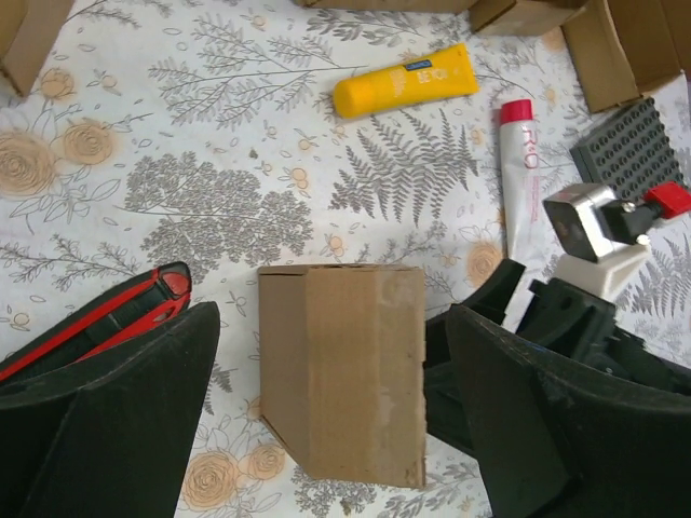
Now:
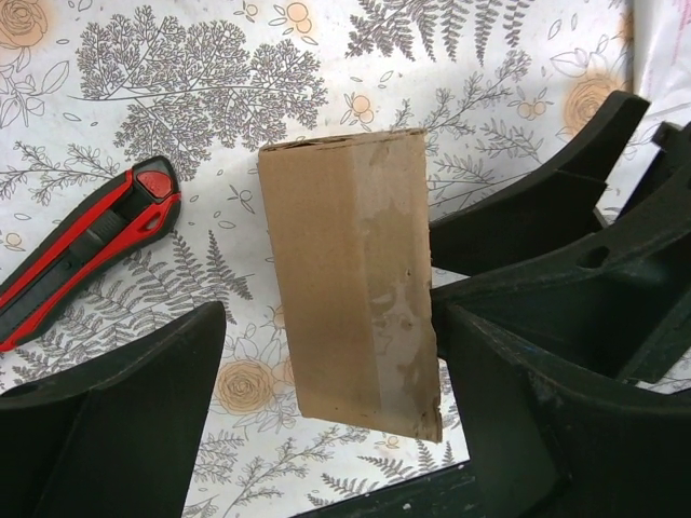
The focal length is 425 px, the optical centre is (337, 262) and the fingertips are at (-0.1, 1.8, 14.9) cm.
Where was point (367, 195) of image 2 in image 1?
[385, 304]
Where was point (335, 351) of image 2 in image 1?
[348, 416]
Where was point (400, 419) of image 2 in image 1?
[395, 470]
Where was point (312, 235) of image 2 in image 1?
[341, 328]
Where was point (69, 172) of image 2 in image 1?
[94, 265]
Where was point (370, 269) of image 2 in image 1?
[382, 352]
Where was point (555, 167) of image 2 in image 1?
[475, 301]
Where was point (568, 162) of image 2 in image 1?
[482, 298]
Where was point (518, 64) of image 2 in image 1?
[439, 230]
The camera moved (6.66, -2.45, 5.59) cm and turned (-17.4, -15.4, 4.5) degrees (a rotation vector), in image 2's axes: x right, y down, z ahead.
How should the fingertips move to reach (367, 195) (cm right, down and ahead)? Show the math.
Same point in image 1: (385, 304)
Lens distortion: small
Without the rotation = (385, 304) rotated by (17.4, 15.4, -4.5) degrees = (508, 162)
Disparity in x = 508 - 367 = 141 px
Pixels from centre = 508 - 337 = 171 px
Depth = (focal length * move right - pixels from centre * move ahead) / disparity = (425 * 6.66 - 171 * 5.59) / 141 = (2830.5 - 955.89) / 141 = 1874.61 / 141 = 13.3 cm
Right of the camera = (x - centre x) * depth / focal length = (367 - 337) * 13.3 / 425 = 0.9 cm
Down from the camera = (y - centre y) * depth / focal length = (195 - 262) * 13.3 / 425 = -2.1 cm
From the fingertips = (right, down, depth) - fingertips = (0.9, -2.1, 13.3) - (-0.1, 1.8, 14.9) = (1.0, -3.9, -1.6) cm
If I closed now, would that point be between the fingertips? no
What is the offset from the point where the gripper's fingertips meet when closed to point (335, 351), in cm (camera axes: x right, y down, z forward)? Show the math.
Same point in image 1: (348, 416)
Lens distortion: small
Without the rotation = (348, 416) rotated by (17.4, 15.4, -4.5) degrees = (470, 278)
Disparity in x = 470 - 335 = 135 px
Pixels from centre = 470 - 337 = 133 px
Depth = (focal length * move right - pixels from centre * move ahead) / disparity = (425 * 6.66 - 133 * 5.59) / 135 = (2830.5 - 743.47) / 135 = 2087.03 / 135 = 15.5 cm
Right of the camera = (x - centre x) * depth / focal length = (335 - 337) * 15.5 / 425 = -0.1 cm
Down from the camera = (y - centre y) * depth / focal length = (351 - 262) * 15.5 / 425 = 3.2 cm
From the fingertips = (right, down, depth) - fingertips = (-0.1, 3.2, 15.5) - (-0.1, 1.8, 14.9) = (0.0, 1.4, 0.6) cm
If I closed now, would that point be between the fingertips? maybe
